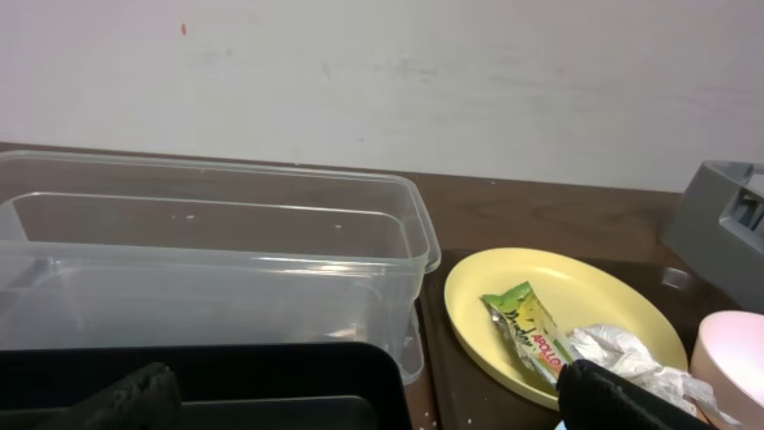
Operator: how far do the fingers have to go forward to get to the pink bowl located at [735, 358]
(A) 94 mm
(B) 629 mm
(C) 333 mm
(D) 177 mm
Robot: D
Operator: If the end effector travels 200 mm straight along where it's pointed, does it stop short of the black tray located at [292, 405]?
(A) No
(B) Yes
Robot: A
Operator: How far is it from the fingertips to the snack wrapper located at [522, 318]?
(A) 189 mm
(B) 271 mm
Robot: B
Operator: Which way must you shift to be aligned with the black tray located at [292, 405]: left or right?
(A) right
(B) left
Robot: B
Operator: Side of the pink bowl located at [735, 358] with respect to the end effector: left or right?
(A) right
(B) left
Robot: A
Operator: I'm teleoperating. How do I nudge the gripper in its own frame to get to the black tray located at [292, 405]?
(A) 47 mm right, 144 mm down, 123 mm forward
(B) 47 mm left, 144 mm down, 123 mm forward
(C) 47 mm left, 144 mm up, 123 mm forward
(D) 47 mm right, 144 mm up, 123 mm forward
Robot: B
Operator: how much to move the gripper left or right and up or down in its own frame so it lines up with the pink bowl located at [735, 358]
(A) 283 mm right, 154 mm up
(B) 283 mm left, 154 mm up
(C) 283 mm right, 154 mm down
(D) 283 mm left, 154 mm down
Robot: C
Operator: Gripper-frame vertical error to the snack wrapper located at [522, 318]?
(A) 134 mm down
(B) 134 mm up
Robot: A
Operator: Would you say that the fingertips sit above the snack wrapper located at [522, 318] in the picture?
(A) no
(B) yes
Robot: A
